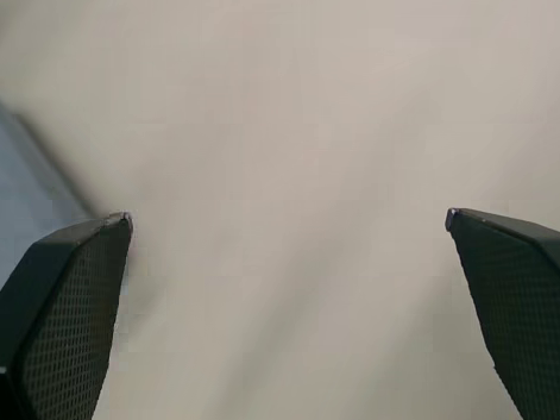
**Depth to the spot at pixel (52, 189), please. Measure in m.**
Roughly 0.251 m

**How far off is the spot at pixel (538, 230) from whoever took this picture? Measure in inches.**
Roughly 3.2 in

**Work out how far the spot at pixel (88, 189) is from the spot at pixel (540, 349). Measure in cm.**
Roughly 27.2 cm

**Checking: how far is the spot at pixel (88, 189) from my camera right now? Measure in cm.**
Roughly 28.9 cm

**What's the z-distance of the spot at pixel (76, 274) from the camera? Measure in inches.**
Roughly 2.7 in

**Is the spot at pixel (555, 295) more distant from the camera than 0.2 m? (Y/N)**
N

